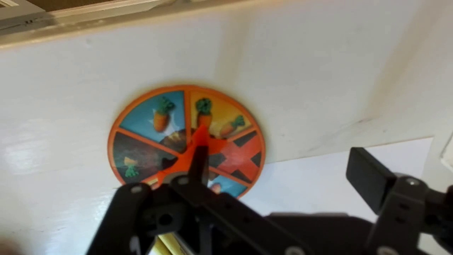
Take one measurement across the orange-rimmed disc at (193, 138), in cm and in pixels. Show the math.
Actual size ~ 9.3 cm
Edge pixels: (111, 130), (264, 146)
Size in pixels = sqrt((264 - 111)**2 + (146 - 130)**2) = 154 px
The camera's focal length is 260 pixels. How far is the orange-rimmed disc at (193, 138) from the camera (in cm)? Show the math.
Depth = focal length * actual size / size in pixels = 260 * 9.3 / 154 = 15.7 cm
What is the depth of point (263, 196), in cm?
19.2
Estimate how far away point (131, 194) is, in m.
0.10
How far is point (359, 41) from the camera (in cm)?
13.7
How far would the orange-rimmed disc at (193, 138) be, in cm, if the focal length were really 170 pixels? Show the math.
Depth = focal length * actual size / size in pixels = 170 * 9.3 / 154 = 10.3 cm
